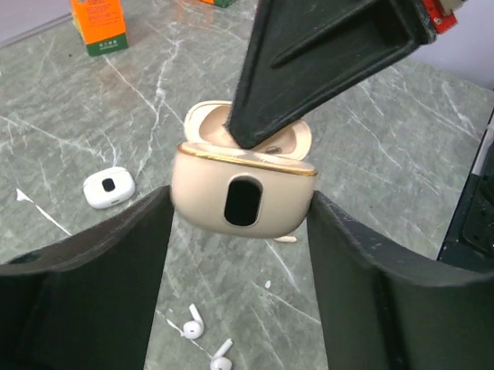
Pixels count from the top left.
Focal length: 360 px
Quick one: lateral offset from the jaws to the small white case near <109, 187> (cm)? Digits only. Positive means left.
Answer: 15.6
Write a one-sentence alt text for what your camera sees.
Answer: Black gripper fingers hold an open, cream-coloured case above a grey marbled surface with small white items scattered on it.
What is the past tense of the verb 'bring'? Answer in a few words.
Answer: It is 'brought'.
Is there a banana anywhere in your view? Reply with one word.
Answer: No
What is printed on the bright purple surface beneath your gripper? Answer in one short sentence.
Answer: The surface isn't purple; it is grey with a marbled pattern and no visible print.
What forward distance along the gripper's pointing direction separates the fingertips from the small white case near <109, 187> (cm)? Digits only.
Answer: 13.7
